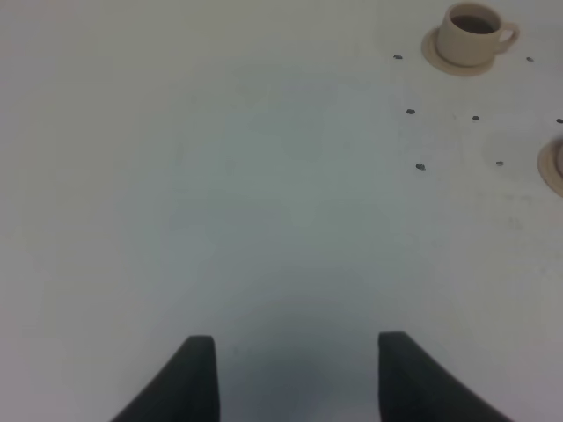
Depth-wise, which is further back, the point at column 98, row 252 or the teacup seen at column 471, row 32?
the teacup seen at column 471, row 32

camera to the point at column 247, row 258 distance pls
36.8 cm

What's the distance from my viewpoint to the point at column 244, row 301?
35.0 cm

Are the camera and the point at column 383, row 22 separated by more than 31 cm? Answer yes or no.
yes

